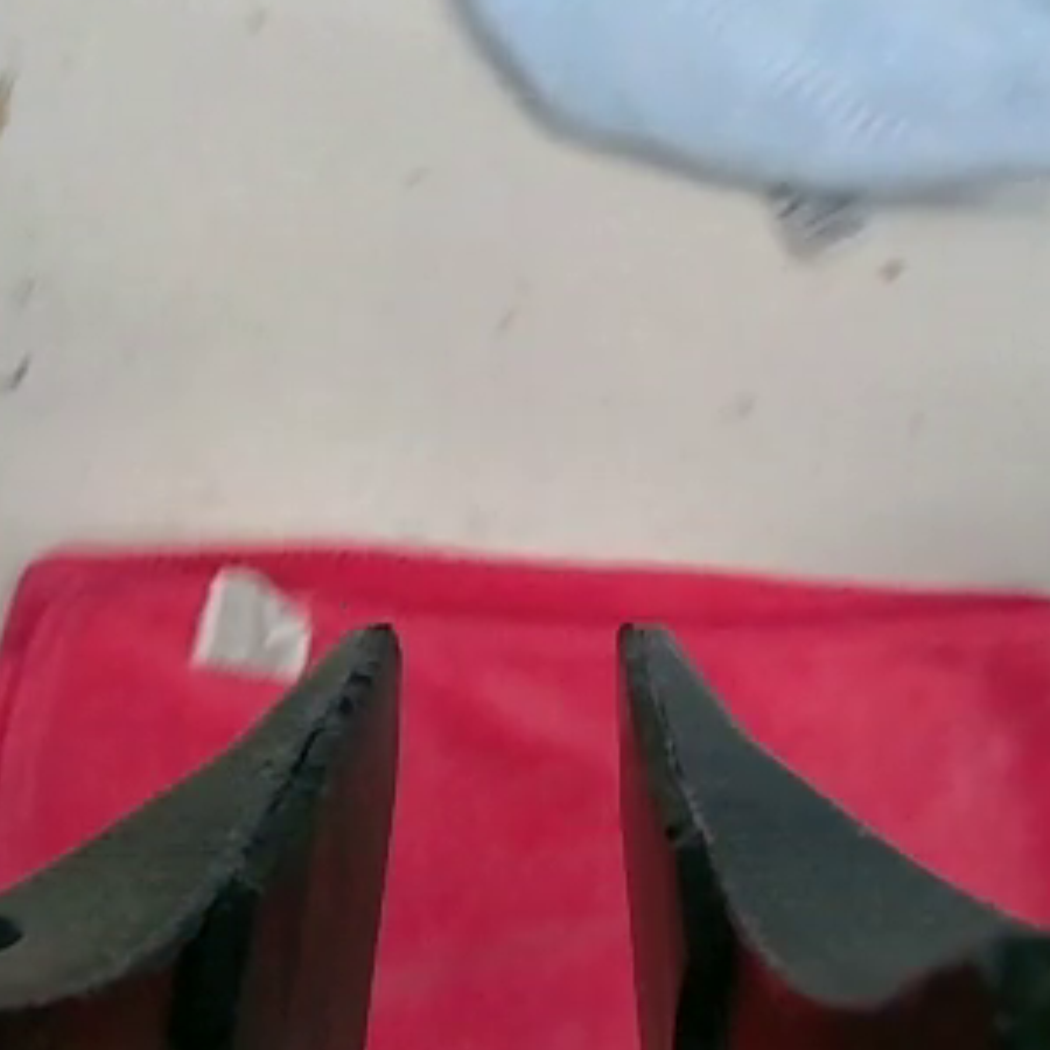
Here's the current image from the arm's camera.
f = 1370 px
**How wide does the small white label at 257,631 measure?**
2.4 cm.

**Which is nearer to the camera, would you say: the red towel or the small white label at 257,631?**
The small white label.

